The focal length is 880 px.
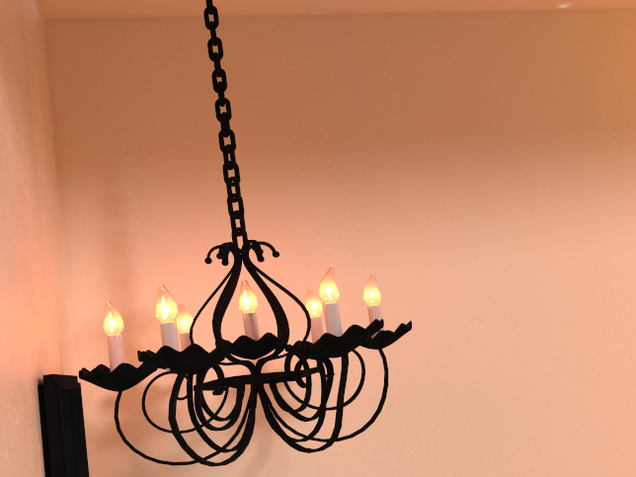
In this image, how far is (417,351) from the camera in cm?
216

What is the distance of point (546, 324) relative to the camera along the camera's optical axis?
88.0 inches

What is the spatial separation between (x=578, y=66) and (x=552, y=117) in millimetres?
180

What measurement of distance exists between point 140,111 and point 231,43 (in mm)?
291

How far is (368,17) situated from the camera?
2.33 m

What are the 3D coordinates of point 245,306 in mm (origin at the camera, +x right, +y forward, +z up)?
(-135, 1659, -128)

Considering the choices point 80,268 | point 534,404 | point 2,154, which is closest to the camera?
point 2,154

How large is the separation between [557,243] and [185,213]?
97 cm

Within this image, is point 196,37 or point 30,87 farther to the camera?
point 196,37

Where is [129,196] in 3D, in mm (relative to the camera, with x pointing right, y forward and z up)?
(-443, 2110, 101)

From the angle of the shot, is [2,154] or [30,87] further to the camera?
[30,87]

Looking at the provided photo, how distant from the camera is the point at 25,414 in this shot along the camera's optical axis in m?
1.21

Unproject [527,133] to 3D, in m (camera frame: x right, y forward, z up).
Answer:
(0.57, 2.33, 0.28)

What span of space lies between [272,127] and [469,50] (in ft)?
1.95

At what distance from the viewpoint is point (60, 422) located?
1381mm

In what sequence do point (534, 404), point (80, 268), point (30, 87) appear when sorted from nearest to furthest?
point (30, 87) → point (80, 268) → point (534, 404)

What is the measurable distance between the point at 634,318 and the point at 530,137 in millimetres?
558

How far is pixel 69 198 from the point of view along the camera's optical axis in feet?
6.84

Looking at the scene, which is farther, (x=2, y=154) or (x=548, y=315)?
(x=548, y=315)

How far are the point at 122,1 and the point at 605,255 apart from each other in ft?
4.56

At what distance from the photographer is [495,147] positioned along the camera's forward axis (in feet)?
7.57

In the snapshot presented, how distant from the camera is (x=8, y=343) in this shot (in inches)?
44.4

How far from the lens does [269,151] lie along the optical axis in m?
2.19
